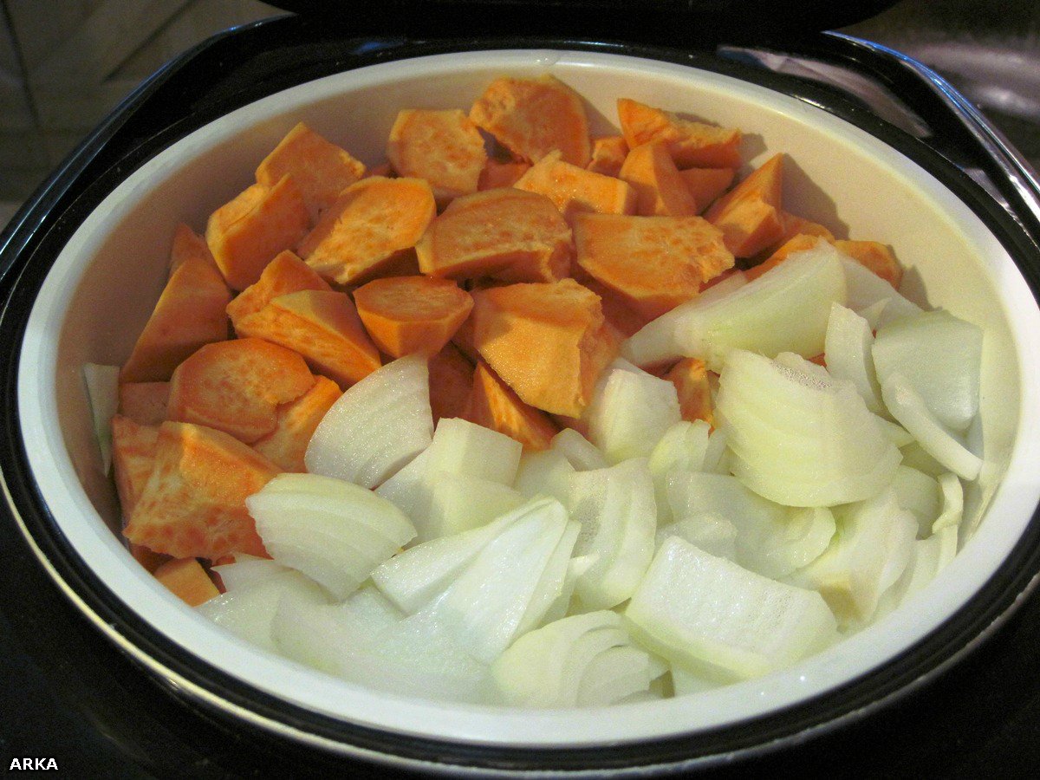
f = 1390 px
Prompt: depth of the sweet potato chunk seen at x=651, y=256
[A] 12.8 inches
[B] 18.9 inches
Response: [A]

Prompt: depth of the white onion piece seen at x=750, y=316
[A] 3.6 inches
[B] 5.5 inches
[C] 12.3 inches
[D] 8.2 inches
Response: [C]

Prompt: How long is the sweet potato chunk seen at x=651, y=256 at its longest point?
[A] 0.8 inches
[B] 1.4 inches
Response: [B]

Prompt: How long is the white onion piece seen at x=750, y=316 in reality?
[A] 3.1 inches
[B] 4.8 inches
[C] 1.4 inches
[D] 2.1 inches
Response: [D]

